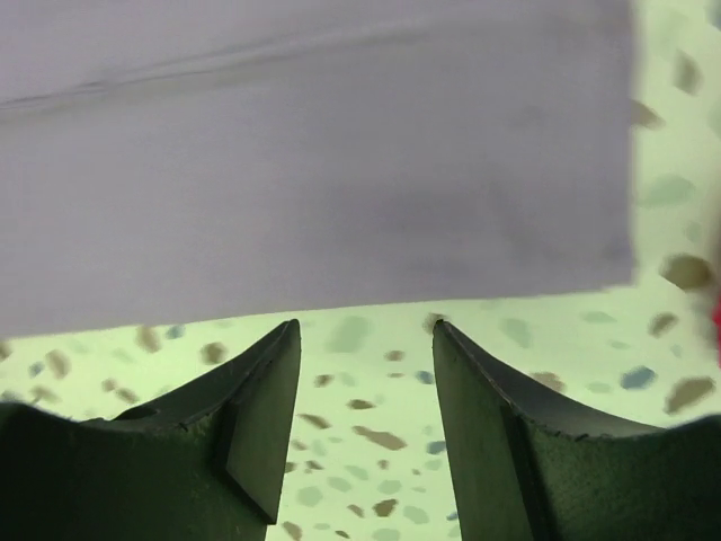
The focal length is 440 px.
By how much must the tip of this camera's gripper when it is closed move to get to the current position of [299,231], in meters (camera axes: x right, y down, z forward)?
(-0.032, -0.039, 0.058)

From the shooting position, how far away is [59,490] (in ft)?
0.129

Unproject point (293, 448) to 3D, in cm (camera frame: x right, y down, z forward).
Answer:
(-4.7, 10.5, 27.2)

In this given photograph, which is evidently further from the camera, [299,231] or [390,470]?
[390,470]

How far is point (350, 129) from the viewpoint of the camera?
18.4 cm

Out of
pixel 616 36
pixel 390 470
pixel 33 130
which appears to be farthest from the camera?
pixel 390 470

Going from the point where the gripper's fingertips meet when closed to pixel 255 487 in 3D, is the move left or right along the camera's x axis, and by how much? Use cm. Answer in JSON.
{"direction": "left", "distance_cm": 2.2}

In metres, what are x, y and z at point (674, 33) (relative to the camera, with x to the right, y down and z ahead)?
(0.106, -0.085, 0.152)

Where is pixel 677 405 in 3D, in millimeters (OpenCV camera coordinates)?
(153, 63, 217)

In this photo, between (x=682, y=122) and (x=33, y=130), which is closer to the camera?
(x=682, y=122)

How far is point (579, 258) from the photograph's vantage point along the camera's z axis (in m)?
0.193

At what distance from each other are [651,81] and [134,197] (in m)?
0.226

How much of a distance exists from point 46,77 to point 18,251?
3.92 inches

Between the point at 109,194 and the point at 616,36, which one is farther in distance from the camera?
the point at 109,194

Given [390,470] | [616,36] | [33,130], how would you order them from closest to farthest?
[616,36], [33,130], [390,470]

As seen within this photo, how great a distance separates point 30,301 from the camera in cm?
25.3

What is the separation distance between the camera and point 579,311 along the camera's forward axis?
20.3cm

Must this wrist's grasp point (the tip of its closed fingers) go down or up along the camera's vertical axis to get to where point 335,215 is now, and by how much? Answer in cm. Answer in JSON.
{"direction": "up", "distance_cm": 4.6}

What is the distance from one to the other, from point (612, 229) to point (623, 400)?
0.093 m

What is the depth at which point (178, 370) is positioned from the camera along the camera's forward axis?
25.8 cm

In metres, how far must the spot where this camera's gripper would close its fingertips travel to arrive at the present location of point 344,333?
0.081

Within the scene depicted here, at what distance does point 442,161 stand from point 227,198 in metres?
0.100

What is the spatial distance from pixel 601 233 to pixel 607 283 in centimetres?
2.4

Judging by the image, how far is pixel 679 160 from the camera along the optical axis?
170 mm

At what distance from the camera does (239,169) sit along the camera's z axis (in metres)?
0.199

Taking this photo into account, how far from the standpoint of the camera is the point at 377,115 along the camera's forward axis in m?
0.180

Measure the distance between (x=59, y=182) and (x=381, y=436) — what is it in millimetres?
216
